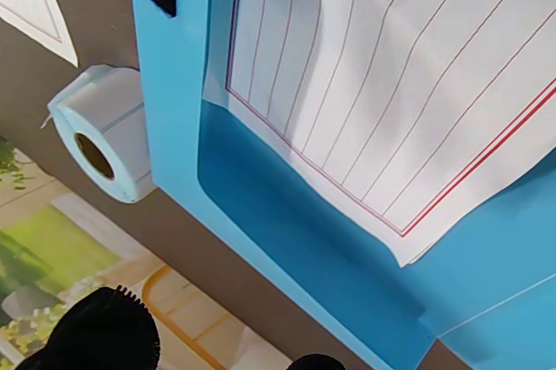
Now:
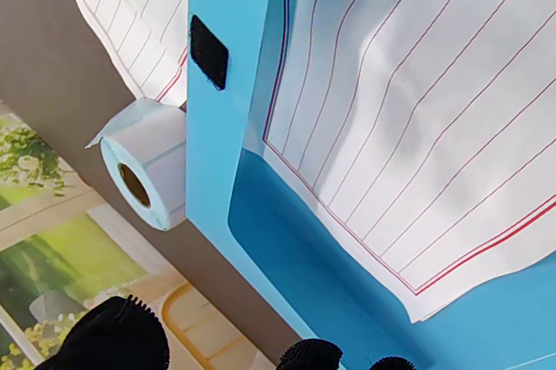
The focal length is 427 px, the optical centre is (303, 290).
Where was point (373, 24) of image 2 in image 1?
out of view
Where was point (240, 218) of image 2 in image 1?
[211, 176]
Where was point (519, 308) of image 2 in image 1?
[511, 231]
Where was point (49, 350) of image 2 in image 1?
[28, 347]
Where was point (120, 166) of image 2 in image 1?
[77, 137]
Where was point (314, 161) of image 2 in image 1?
[282, 103]
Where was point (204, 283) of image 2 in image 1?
[182, 263]
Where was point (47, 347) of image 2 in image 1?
[25, 343]
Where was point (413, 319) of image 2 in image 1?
[401, 263]
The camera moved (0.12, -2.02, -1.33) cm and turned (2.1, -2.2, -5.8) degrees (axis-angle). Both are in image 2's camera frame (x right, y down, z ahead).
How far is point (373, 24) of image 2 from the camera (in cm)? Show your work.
Match in image 1: out of view, so can't triangulate
Depth by eye ≈ 18.7 cm
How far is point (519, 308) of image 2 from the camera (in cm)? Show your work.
Match in image 1: (511, 231)
Lens distortion: small
Corrected for the turn = (511, 231) rotated by (-2.1, 2.2, 5.8) degrees = (535, 268)
Parallax in y = 268 - 308 = -40 px
Pixels from centre = 268 - 290 = -22 px
Depth = (focal length · move down - pixels from centre · move ahead) / parallax = (427 · (-2.02) - (-22) · (-1.33)) / (-40) = (-862.54 - 29.26) / (-40) = -891.8 / (-40) = 22.3 cm
